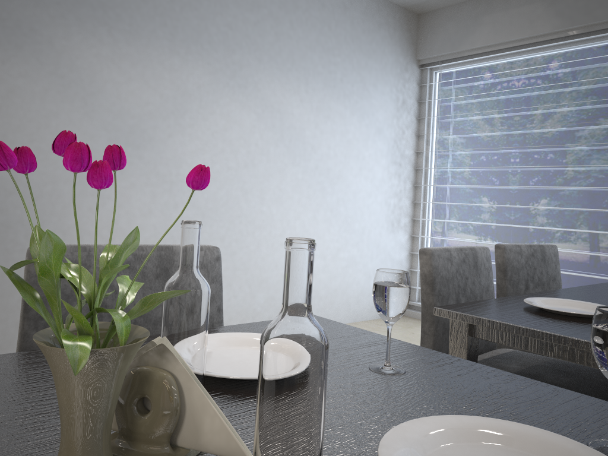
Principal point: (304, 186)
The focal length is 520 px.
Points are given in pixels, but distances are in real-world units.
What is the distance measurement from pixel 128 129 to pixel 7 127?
0.57 metres

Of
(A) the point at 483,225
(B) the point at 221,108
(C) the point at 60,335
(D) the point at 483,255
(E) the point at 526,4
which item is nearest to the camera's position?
(C) the point at 60,335

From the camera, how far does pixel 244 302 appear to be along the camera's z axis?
3.27m

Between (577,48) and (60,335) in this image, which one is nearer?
(60,335)

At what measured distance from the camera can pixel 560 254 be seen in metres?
3.55

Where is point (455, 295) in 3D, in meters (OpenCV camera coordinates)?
(0.42, 0.31, 1.47)

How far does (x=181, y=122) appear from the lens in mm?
2970

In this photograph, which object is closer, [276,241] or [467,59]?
[276,241]

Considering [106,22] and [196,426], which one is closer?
[196,426]

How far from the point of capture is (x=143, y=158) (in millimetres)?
2827

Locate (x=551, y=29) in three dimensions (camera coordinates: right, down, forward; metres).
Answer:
(1.67, -1.06, 3.54)

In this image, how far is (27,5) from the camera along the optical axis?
2444 millimetres

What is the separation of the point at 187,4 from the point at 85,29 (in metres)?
0.62

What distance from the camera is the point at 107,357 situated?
0.39 metres

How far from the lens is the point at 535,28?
362cm

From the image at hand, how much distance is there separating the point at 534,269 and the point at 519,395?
1.40 meters

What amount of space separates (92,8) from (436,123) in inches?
110

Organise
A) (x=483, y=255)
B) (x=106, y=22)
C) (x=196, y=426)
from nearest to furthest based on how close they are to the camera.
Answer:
(x=196, y=426) → (x=483, y=255) → (x=106, y=22)

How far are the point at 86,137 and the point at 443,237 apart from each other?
9.27ft

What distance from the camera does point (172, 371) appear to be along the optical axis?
46 cm

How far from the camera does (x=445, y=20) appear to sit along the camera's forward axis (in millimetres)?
4185

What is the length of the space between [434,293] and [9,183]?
1993 millimetres

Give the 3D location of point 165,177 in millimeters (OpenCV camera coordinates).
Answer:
(-766, -49, 2913)
